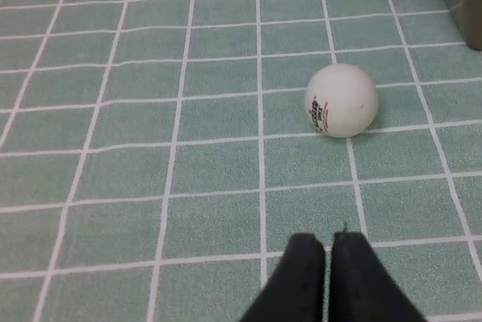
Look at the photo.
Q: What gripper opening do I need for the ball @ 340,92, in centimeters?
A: 3.8 cm.
